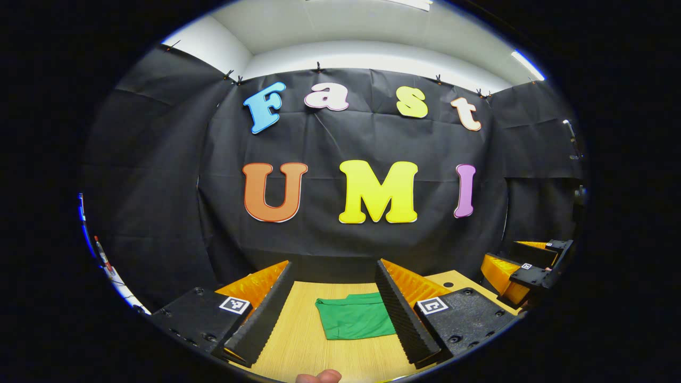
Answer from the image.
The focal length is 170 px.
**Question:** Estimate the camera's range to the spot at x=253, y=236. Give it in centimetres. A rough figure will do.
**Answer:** ~70cm.

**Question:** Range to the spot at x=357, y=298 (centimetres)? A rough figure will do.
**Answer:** ~58cm.

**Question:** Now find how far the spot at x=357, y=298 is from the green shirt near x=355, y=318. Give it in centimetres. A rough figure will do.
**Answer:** ~14cm.

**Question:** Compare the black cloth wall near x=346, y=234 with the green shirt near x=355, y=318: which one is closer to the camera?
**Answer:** The green shirt.

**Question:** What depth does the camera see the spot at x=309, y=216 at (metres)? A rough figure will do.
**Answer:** ~0.71m.

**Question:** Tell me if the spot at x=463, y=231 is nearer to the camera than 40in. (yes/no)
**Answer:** Yes.

